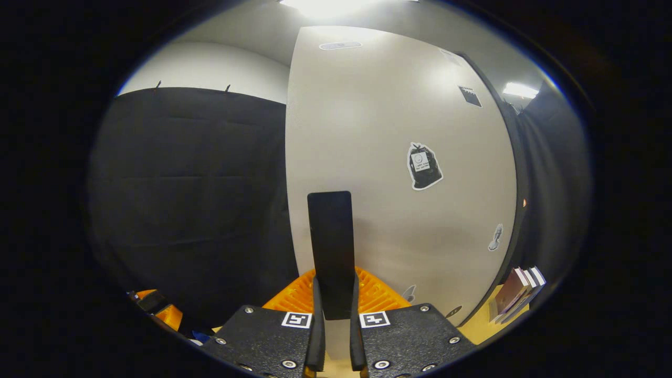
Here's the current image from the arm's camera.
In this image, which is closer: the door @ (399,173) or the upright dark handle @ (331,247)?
upright dark handle
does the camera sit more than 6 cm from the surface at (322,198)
Yes.
